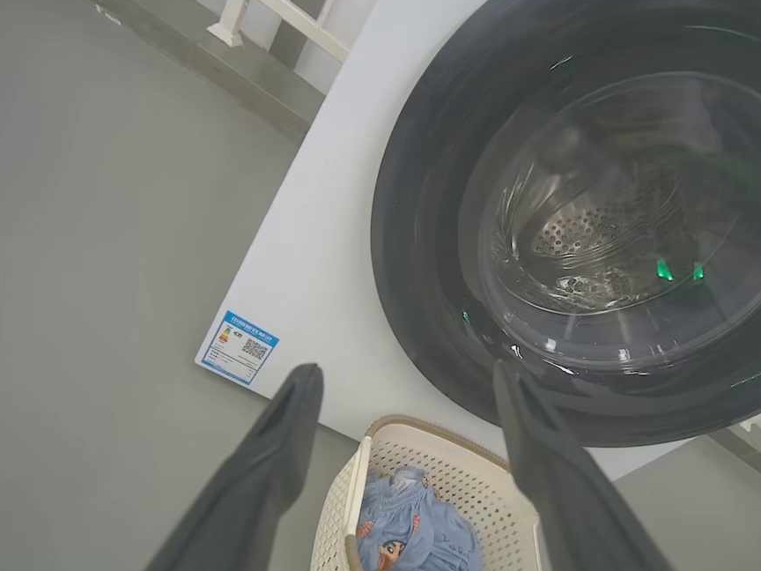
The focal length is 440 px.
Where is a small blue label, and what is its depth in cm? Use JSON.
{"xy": [242, 344], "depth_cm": 51.3}
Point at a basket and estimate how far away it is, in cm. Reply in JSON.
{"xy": [403, 441], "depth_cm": 56.3}
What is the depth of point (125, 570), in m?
0.392
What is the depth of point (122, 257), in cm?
60.1
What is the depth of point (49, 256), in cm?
53.9
